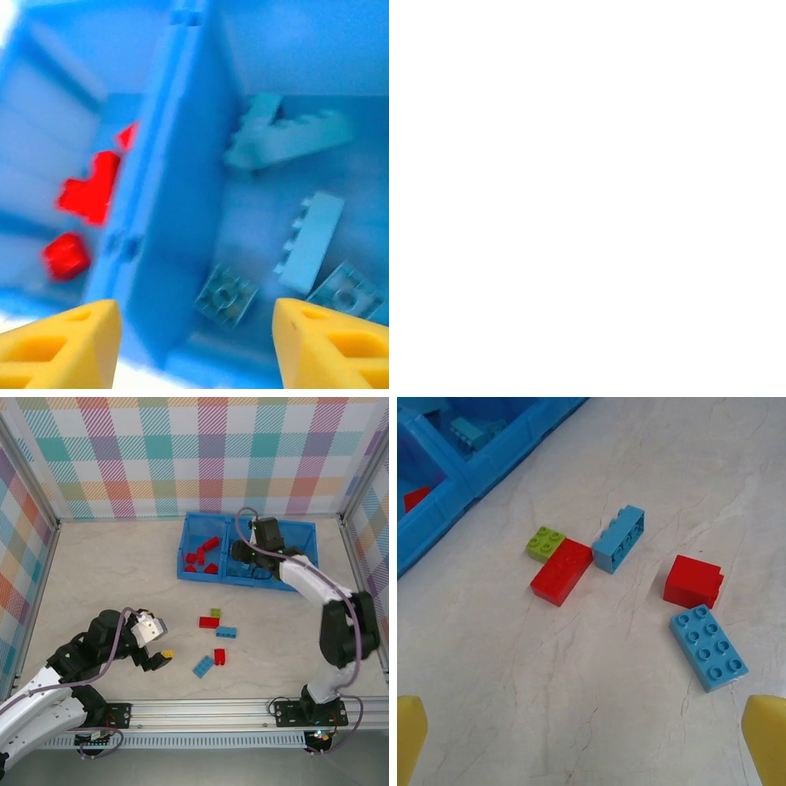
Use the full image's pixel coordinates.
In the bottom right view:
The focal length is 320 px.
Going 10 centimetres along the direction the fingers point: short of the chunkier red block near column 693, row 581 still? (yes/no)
Yes.
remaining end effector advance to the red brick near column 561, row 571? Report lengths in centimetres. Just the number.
21.4
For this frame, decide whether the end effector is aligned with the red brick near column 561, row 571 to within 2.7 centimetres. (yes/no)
No.
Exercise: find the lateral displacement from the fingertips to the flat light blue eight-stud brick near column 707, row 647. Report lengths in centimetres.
9.7 to the right
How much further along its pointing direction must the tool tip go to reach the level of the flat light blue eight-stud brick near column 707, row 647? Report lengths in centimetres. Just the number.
13.3
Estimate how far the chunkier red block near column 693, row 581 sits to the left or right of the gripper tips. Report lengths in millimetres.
93 to the right
